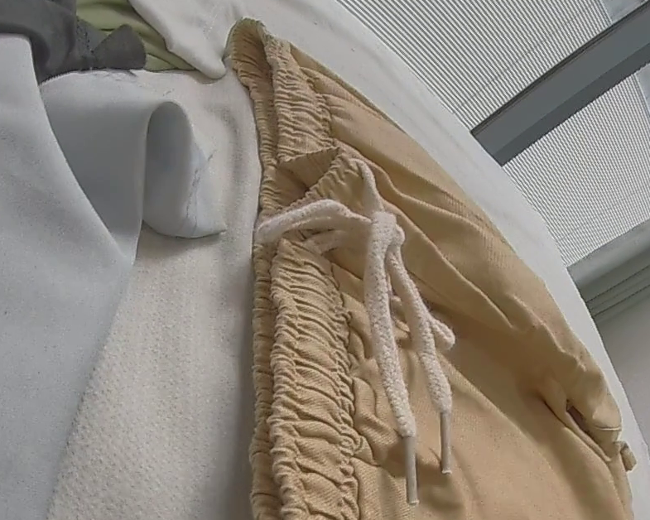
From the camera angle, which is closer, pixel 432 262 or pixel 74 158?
pixel 74 158

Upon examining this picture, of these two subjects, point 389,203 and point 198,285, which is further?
point 389,203

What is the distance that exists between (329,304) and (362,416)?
37 millimetres

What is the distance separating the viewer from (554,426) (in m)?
0.258

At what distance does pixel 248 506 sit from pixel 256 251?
8.3 cm

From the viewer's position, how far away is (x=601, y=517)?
24.3 cm

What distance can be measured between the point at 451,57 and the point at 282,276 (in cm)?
133.8

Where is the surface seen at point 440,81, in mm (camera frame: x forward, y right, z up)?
(1309, 346, 553)

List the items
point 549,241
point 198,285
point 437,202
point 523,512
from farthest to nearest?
point 549,241 > point 437,202 > point 523,512 > point 198,285

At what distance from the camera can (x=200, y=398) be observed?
10.7 centimetres

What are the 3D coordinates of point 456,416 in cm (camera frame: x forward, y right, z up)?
(18.2, 6.1, -6.9)

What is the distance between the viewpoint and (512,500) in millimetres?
177

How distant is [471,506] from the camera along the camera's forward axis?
0.495 ft

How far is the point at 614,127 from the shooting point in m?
1.346

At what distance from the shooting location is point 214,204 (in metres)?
0.153

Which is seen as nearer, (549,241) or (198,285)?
(198,285)

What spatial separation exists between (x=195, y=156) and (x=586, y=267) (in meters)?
1.909

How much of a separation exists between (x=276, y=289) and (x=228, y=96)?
0.466ft

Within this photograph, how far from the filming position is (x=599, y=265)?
5.368 ft

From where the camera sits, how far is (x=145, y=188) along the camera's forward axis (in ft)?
0.396

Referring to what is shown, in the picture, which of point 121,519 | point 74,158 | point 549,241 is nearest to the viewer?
point 121,519

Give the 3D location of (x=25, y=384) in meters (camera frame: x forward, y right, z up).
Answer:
(0.070, -0.059, -0.021)

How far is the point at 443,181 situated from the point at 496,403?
126 mm
